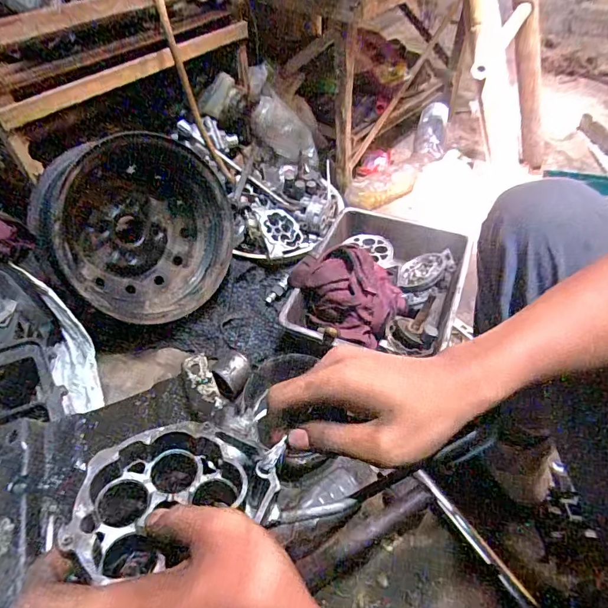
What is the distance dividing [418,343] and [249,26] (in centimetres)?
79.8

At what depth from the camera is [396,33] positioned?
1109 millimetres

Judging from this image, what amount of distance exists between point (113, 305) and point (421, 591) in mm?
694

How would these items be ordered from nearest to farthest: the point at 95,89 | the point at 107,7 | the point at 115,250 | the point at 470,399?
the point at 470,399 → the point at 107,7 → the point at 95,89 → the point at 115,250

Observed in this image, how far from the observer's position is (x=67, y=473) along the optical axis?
13.33 inches

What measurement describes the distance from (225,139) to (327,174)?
0.274m

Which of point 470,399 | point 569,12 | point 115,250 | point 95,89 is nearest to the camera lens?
point 470,399

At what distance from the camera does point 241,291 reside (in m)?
0.967

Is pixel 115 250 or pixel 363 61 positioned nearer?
pixel 115 250

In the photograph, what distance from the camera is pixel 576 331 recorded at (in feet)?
0.970

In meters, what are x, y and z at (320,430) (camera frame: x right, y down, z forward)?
(0.010, 0.080, 0.266)

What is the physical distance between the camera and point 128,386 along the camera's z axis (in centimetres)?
82.1

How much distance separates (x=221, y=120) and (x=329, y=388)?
97.0 cm

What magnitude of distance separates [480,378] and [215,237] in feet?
2.428

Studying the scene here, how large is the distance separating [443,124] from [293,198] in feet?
2.286

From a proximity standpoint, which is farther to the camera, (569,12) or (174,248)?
(569,12)

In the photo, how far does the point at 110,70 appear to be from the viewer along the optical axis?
2.522ft

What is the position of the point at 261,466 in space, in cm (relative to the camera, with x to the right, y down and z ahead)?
(-2.7, 10.4, 26.7)

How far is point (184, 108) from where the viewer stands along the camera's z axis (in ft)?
3.095

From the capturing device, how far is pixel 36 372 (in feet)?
2.067

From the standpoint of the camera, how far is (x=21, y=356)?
616 mm

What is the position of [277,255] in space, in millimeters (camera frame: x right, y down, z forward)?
(-61, -114, 977)

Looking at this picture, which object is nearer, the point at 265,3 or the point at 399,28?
the point at 265,3
